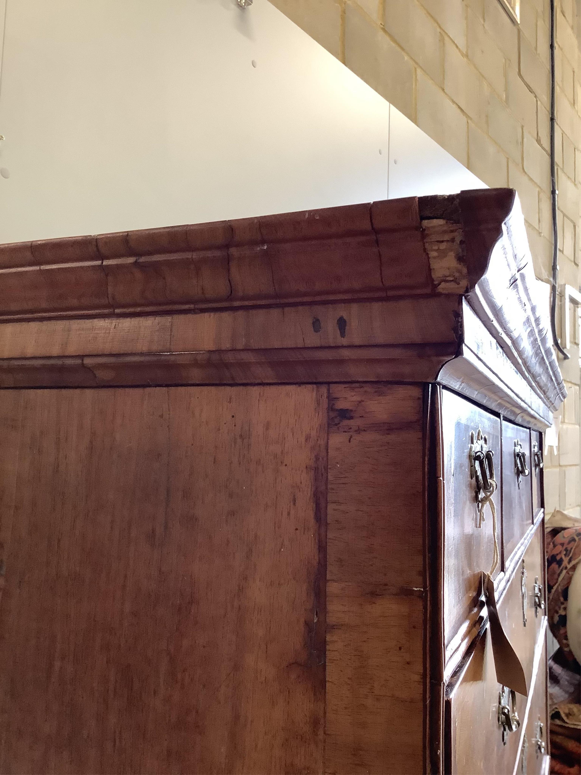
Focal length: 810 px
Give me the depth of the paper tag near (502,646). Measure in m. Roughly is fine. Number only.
0.60

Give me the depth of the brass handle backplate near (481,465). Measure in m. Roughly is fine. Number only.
0.62

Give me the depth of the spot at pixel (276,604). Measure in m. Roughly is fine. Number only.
0.52

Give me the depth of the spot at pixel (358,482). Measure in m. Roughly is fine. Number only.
0.50

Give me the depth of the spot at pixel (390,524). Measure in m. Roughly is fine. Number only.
0.49

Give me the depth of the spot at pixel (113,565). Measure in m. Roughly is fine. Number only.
0.56

